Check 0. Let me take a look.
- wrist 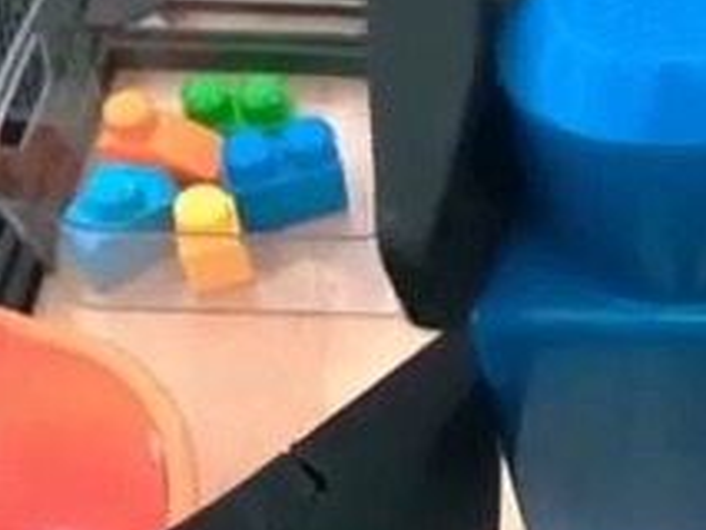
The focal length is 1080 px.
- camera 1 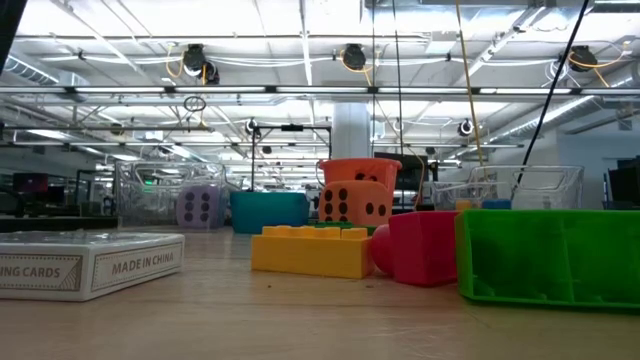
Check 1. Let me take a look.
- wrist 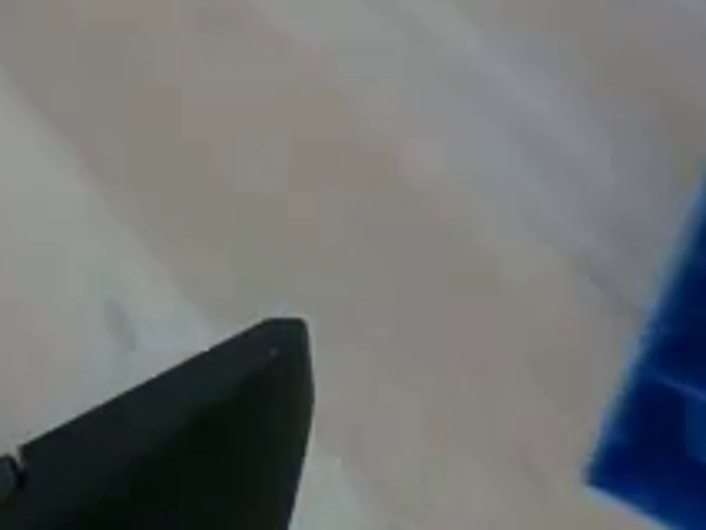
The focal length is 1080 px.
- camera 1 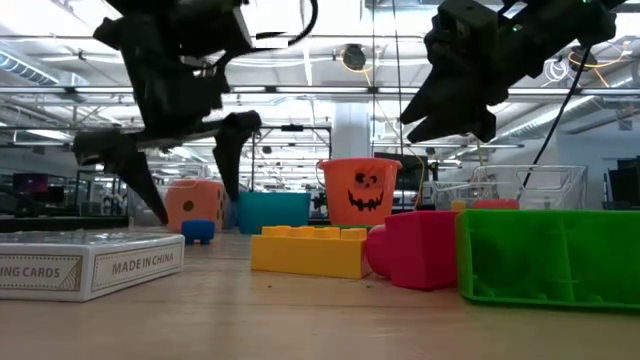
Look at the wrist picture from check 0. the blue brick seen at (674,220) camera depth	7.5 centimetres
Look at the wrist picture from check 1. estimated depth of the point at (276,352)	10.1 centimetres
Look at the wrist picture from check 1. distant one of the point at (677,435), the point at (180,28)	The point at (180,28)
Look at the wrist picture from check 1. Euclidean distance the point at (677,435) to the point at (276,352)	5.7 centimetres
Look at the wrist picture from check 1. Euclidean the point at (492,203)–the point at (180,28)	6.1 centimetres
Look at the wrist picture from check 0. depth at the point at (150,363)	59.3 centimetres
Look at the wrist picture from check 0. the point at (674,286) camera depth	7.9 centimetres
